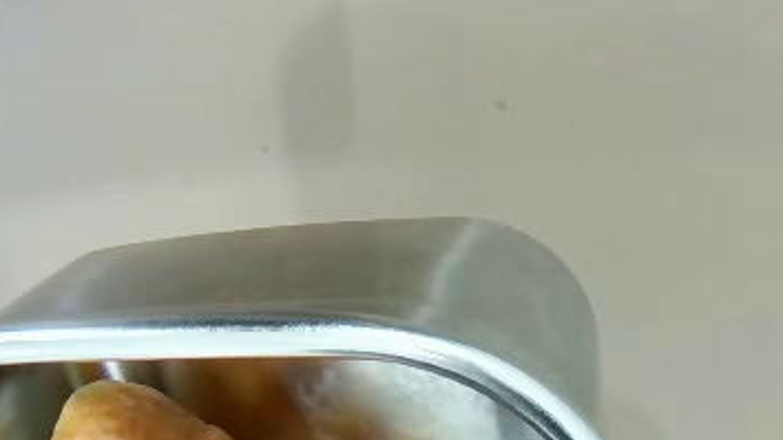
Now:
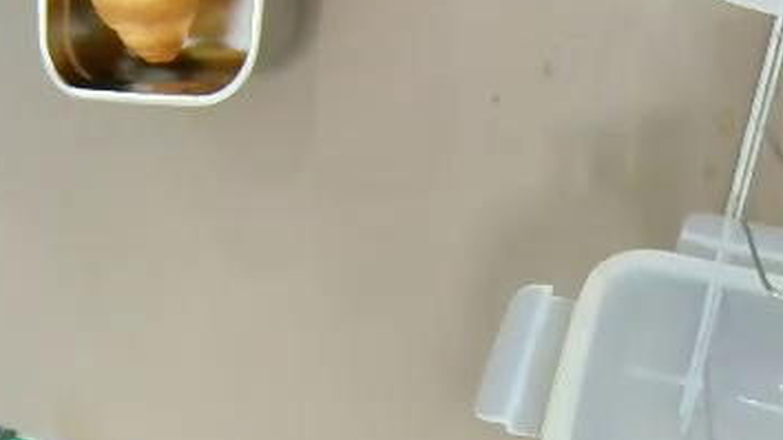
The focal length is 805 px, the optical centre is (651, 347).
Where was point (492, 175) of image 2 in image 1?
out of view
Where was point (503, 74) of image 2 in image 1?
out of view
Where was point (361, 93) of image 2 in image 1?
out of view
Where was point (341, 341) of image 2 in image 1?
out of view
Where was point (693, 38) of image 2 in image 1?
out of view
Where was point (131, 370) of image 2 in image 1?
out of view
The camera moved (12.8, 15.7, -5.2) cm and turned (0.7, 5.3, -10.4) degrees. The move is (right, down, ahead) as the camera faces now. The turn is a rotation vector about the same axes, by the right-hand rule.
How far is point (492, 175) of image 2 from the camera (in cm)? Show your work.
In image 1: out of view, so can't triangulate
Depth ≈ 34.7 cm
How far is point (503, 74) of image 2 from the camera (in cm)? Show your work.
In image 1: out of view, so can't triangulate
Depth ≈ 32.7 cm
